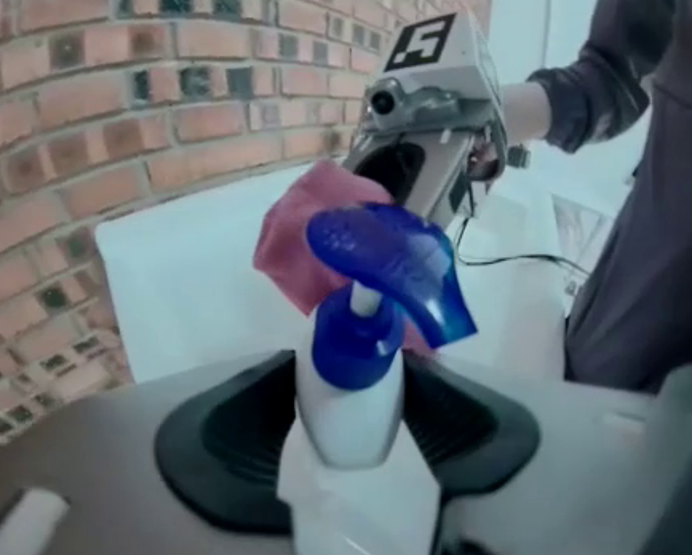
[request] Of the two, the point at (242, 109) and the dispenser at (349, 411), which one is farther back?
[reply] point at (242, 109)
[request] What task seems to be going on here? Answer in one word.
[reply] Cleaning
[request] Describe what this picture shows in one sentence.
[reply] A gripper with black fingers holds a white bottle with a blue pump or spray top, while a person in dark clothing operates another handheld gripper device near a pink cloth, with a brick wall behind.
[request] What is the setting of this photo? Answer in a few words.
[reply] Indoors, at a white surface beside a brick wall
